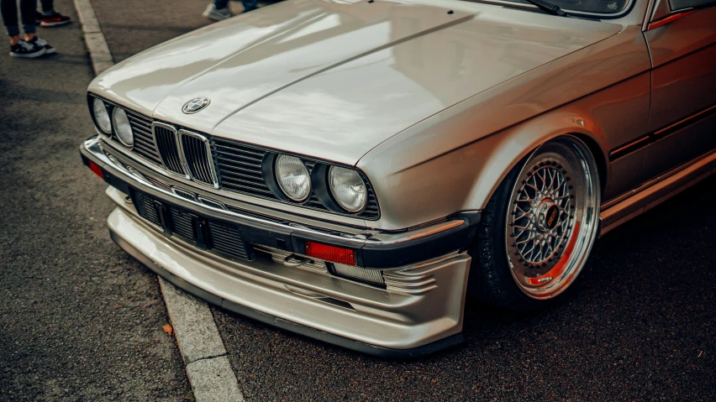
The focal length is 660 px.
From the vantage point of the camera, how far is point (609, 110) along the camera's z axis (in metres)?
2.51

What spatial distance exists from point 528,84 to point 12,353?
82.1 inches

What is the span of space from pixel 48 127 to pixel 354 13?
2679mm

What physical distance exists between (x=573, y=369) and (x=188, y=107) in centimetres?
164

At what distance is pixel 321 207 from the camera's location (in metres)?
2.15

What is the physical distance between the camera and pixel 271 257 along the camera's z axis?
7.88 feet

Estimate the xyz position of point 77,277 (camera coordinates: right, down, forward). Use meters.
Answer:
(-1.24, 0.34, 2.92)

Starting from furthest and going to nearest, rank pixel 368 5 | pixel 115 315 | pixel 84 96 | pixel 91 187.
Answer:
pixel 84 96 > pixel 91 187 > pixel 368 5 > pixel 115 315

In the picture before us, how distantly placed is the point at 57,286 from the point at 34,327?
30cm

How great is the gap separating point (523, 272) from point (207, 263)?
122cm

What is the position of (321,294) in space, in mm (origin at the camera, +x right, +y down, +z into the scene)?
(-129, 332, 2336)

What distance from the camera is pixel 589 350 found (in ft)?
7.97

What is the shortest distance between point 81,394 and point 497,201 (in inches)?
61.0

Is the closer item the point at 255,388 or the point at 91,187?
the point at 255,388

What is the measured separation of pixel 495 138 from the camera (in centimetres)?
219

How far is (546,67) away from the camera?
7.65 ft

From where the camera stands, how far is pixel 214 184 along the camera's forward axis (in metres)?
2.30

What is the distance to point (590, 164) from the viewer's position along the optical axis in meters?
2.58

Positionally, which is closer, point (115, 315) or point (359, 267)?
point (359, 267)

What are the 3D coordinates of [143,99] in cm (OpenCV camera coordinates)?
(-80, -38, 248)

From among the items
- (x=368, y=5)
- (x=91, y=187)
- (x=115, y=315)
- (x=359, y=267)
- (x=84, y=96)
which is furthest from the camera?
(x=84, y=96)

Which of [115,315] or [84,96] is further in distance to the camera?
[84,96]

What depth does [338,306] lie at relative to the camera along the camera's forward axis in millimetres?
2324
